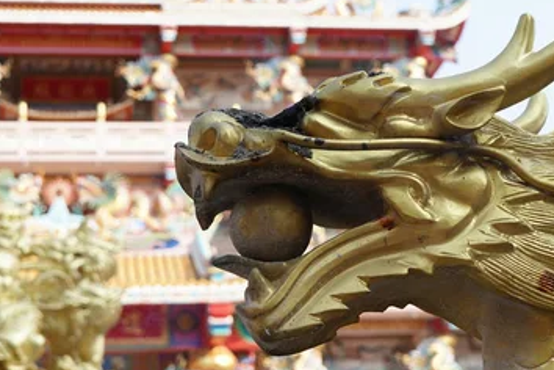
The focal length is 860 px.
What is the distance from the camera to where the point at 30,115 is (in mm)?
11804

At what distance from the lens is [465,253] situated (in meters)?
1.02

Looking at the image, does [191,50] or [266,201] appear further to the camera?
[191,50]

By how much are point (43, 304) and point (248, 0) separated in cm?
790

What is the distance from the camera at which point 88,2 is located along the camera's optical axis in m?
11.6

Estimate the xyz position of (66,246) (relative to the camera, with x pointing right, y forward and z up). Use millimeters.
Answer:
(-1303, 5273, -383)

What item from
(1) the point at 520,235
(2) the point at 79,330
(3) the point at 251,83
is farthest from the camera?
(3) the point at 251,83

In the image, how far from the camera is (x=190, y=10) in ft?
38.7

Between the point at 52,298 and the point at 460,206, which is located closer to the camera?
the point at 460,206

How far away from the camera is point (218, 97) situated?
12824 mm

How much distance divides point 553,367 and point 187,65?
1201 centimetres

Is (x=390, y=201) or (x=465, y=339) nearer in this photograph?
(x=390, y=201)

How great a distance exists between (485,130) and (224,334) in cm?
655

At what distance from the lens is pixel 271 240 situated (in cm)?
105

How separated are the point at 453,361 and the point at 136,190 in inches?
177

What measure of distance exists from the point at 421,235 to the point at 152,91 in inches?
438

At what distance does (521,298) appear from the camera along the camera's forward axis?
1024 millimetres

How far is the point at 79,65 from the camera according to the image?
1273 cm

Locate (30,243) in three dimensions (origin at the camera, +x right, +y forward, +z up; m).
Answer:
(-1.51, 5.22, -0.36)

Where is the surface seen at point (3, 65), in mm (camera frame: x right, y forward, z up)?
(-3875, 12112, 1699)

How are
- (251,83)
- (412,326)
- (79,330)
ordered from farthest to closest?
(251,83) > (412,326) > (79,330)

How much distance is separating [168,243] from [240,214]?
739cm

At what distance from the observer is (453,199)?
3.43ft
